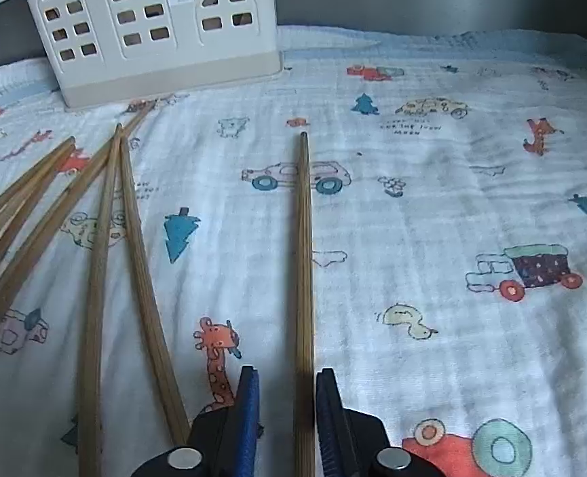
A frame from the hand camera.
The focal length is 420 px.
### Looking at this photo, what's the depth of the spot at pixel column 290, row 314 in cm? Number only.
15.6

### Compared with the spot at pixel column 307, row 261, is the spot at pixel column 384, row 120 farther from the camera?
yes

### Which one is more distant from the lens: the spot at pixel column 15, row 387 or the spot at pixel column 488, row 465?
spot at pixel column 15, row 387

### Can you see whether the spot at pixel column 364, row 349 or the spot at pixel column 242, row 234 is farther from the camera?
spot at pixel column 242, row 234

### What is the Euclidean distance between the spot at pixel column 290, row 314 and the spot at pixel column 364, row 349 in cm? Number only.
3.1

